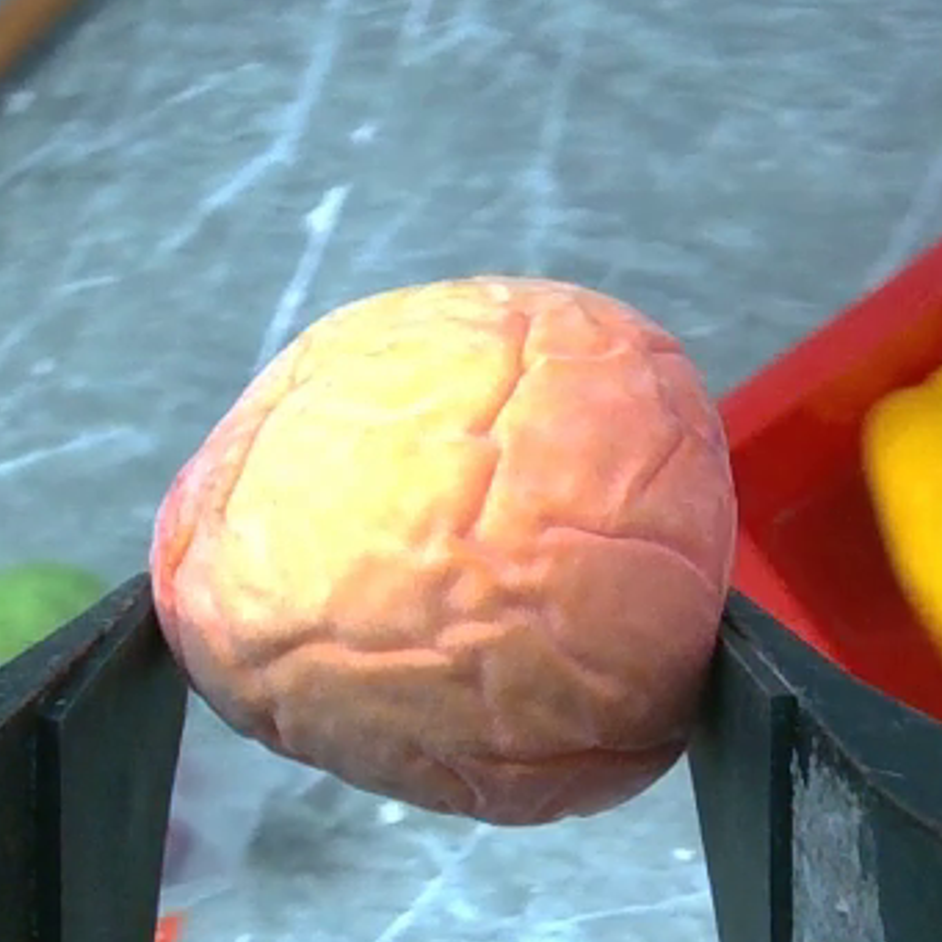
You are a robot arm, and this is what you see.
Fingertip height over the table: 249 mm
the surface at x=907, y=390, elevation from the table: 47 mm
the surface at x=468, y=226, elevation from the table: 0 mm
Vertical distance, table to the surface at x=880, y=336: 77 mm
